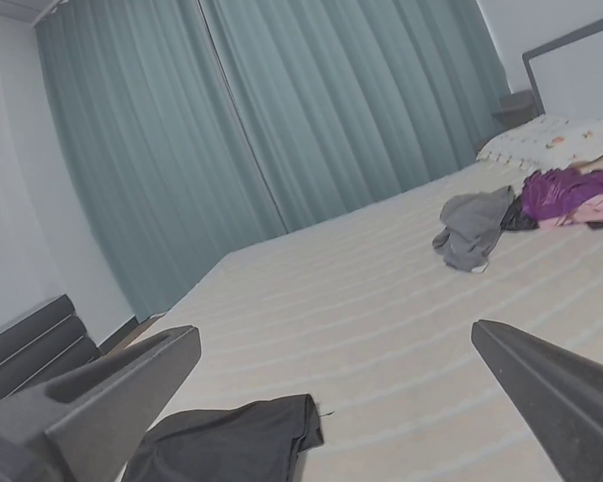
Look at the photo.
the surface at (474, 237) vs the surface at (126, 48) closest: The surface at (474, 237).
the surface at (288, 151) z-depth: 1.8 meters.
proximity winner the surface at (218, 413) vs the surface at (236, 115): The surface at (218, 413).
